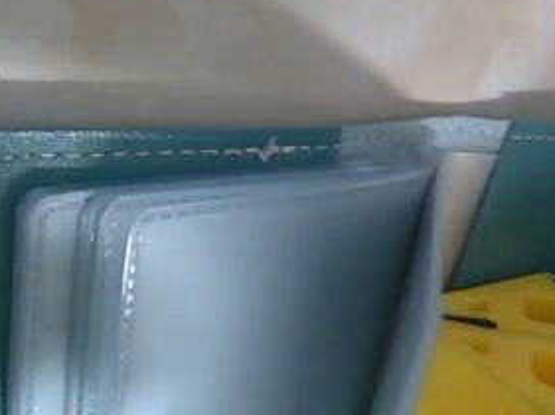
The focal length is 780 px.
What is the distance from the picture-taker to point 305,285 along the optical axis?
119 mm

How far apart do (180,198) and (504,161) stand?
0.073m

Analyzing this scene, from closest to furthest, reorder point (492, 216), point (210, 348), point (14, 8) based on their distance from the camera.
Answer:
point (14, 8) → point (210, 348) → point (492, 216)

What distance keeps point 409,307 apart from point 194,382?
41 millimetres

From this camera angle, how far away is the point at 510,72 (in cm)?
14.2

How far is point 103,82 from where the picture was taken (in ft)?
0.323

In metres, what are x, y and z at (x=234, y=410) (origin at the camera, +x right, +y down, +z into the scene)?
(-0.006, 0.031, 0.120)

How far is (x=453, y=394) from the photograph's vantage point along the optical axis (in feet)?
0.447

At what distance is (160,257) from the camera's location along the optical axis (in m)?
0.100

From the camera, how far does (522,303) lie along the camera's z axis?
0.500ft

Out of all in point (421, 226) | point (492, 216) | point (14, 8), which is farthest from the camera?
point (492, 216)

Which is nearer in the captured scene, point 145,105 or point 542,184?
point 145,105

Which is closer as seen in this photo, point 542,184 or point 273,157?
point 273,157

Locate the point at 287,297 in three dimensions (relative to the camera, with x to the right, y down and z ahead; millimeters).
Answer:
(2, 13, 118)

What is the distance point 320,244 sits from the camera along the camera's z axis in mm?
118

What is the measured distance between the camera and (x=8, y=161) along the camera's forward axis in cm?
9.3

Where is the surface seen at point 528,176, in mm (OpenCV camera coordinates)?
(50, -6, 152)

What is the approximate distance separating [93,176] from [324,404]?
0.194 ft

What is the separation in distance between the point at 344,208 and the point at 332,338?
24 millimetres

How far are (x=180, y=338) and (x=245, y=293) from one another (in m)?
0.011

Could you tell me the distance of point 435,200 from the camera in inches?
5.12

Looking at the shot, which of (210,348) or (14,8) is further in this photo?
(210,348)
